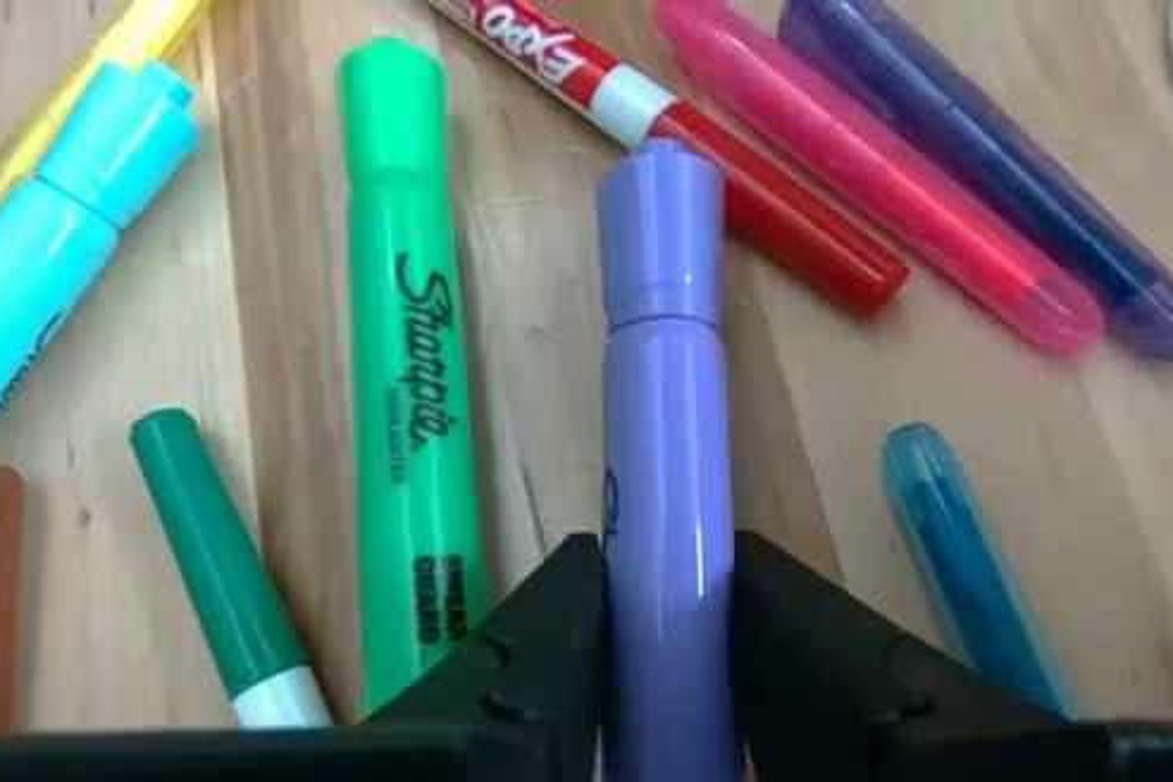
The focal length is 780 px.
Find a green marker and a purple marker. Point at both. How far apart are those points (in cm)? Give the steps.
Green marker: at (420, 523), depth ≈ 10.5 cm
Purple marker: at (668, 528), depth ≈ 9.0 cm
Difference across the image ≈ 3.2 cm
Depth difference = 10.5 - 9.0 = 1.5 cm
Total distance = √(difference across the image² + depth difference²) = √(3.2² + 1.5²) = 3.5 cm
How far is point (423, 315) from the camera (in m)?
0.114
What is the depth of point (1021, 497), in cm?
11.3
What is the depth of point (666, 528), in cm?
9.0
